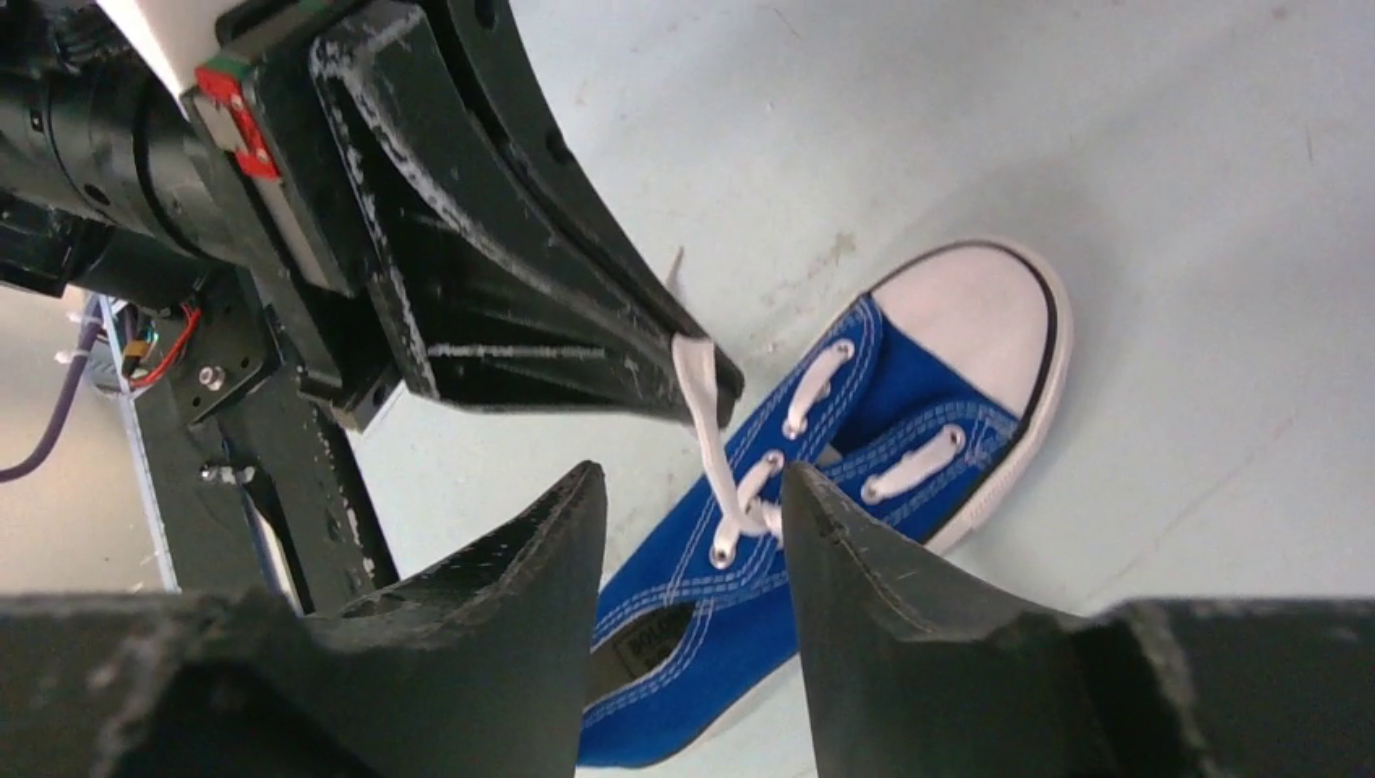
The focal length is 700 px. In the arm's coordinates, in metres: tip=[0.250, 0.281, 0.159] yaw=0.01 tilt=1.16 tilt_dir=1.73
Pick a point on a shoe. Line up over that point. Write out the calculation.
Shoe: at (913, 404)
Spot straight below the gripper: (811, 519)
Gap right in the image ≈ 0.044 m
Gap up in the image ≈ 0.036 m
Image right, in the arm's axes = (cos(yaw), sin(yaw)) = (cos(0.01), sin(0.01)) = (1.000, 0.010)
Image up, in the arm's axes = (-sin(yaw), cos(yaw)) = (-0.010, 1.000)
Move = gap right * image right + gap up * image up = 0.044 * (1.000, 0.010) + 0.036 * (-0.010, 1.000) = (0.044, 0.036) m
New position = tip + move = (0.250, 0.281) + (0.044, 0.036) = (0.294, 0.317) m
Distance to move = sqrt(0.044^2 + 0.036^2) = 0.057 m
Lined up already (within 0.02 m)? 0.057 >= 0.02, so no
